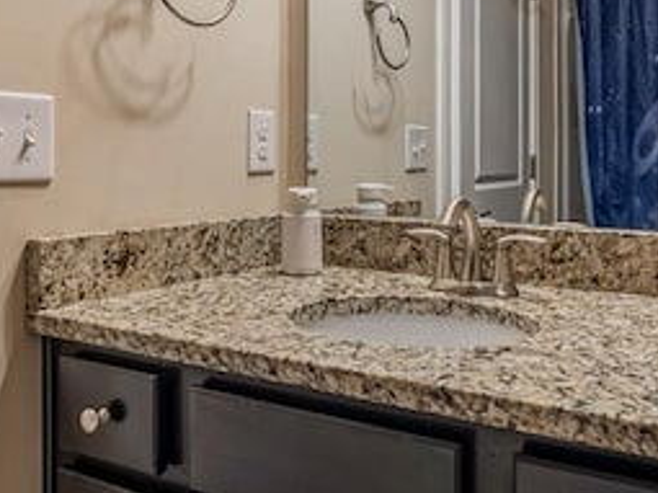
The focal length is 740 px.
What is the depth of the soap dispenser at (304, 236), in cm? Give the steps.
Edges: (302, 186), (301, 275)
Real span ≈ 16.1 cm
Apparent span = √((302 - 301)² + (275 - 186)²) = 89 px
Distance = focal length × real span / apparent span = 740 × 16.1 / 89 = 133.9 cm
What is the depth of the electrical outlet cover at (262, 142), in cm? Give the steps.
Edges: (262, 109), (262, 176)
Real span ≈ 12.9 cm
Apparent span = 176 - 109 = 67 px
Distance = focal length × real span / apparent span = 740 × 12.9 / 67 = 142.5 cm
